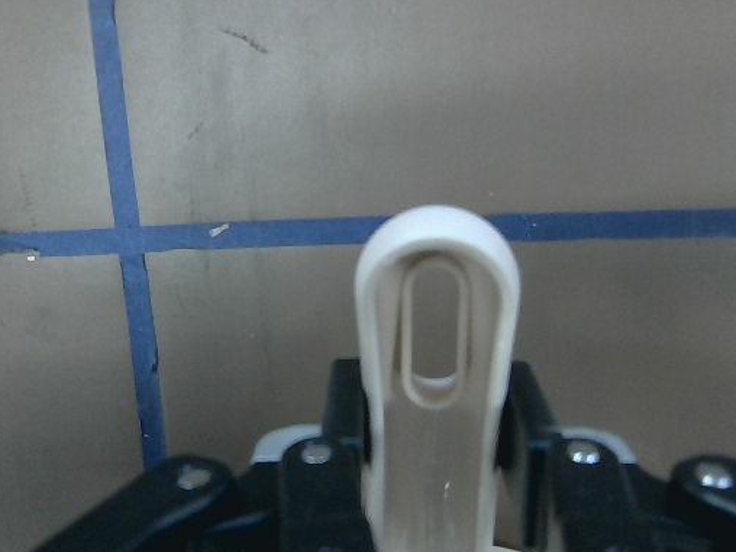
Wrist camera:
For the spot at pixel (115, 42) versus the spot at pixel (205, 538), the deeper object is the spot at pixel (115, 42).
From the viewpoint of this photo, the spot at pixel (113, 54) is 0.236 meters away.
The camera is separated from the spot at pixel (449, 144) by 0.225 meters.
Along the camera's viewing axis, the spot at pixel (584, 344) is 0.229 meters out.
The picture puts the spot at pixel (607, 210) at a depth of 0.221 meters.
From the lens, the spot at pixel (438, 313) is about 0.237 meters away.
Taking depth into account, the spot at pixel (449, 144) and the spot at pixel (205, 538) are 0.158 meters apart.
